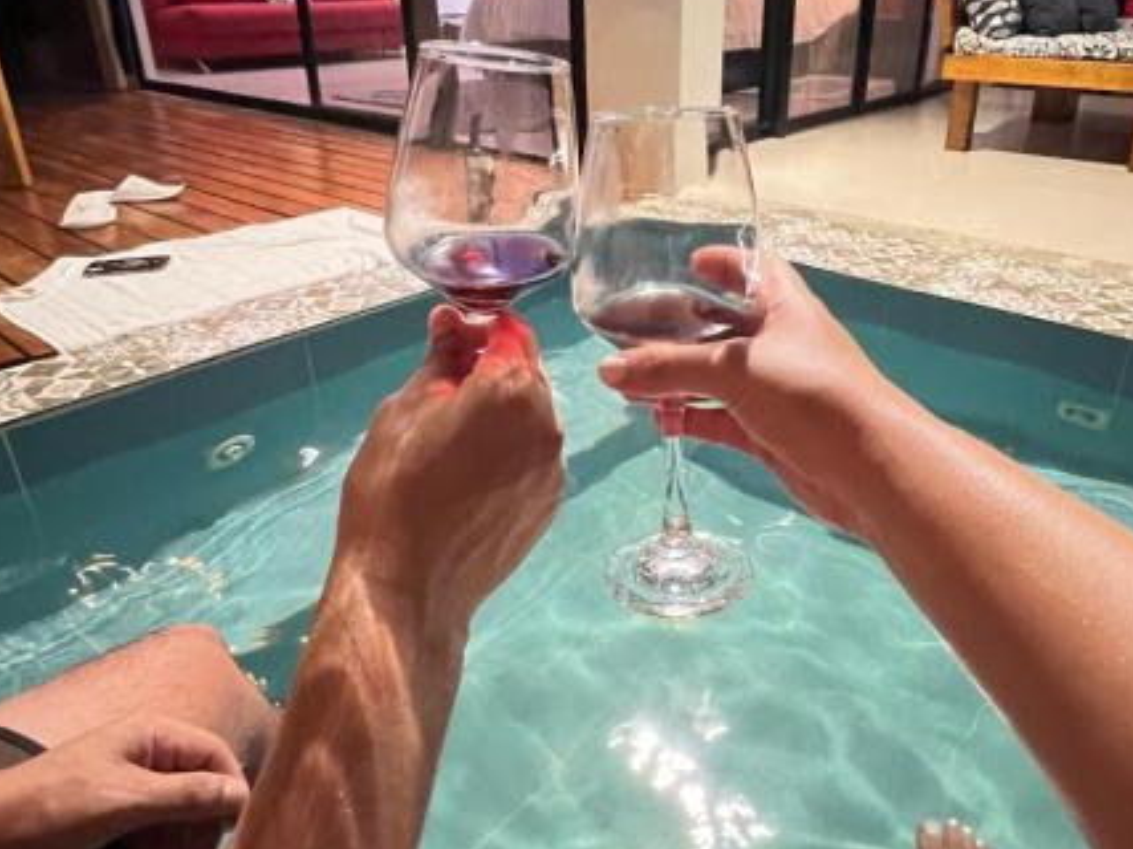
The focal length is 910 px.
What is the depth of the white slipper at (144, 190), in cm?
346.7
